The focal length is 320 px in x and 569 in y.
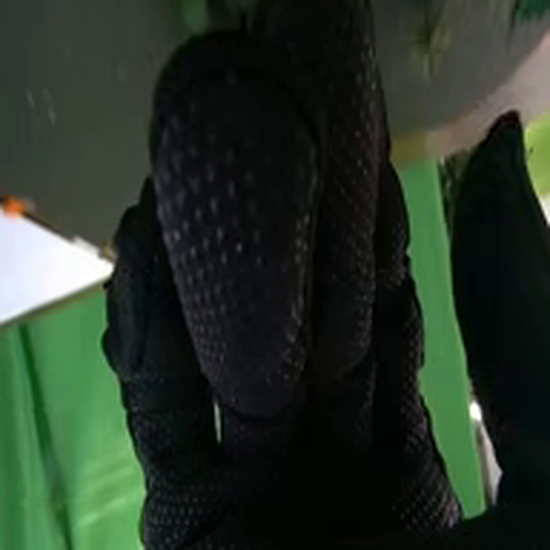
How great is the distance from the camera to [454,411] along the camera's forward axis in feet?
4.062

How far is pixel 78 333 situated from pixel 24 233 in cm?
114.2

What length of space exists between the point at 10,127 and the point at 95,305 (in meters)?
1.223

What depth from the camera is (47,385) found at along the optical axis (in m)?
1.208

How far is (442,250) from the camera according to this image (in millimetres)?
1276

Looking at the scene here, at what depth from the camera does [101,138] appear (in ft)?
0.628

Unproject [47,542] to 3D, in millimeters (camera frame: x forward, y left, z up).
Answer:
(1175, 800, -530)

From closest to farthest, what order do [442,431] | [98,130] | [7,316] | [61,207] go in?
[98,130] → [61,207] → [7,316] → [442,431]

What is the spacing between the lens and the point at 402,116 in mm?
316

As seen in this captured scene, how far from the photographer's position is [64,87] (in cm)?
15.2

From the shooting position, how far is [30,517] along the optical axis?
1.171m

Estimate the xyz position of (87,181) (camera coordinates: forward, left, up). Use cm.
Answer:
(22.2, 12.6, 3.5)

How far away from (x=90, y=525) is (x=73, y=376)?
311 millimetres

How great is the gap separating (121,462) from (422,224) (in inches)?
50.60

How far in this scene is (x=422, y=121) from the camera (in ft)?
1.157

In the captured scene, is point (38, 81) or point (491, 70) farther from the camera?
point (491, 70)

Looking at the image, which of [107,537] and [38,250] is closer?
[38,250]

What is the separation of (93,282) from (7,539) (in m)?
1.164

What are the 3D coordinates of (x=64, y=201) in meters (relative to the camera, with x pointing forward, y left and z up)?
(0.231, 0.147, 0.029)

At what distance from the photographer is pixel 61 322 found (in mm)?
1230

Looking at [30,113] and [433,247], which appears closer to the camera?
[30,113]

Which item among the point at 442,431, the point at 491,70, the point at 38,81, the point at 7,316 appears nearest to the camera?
the point at 38,81

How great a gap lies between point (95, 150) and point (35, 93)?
0.158ft
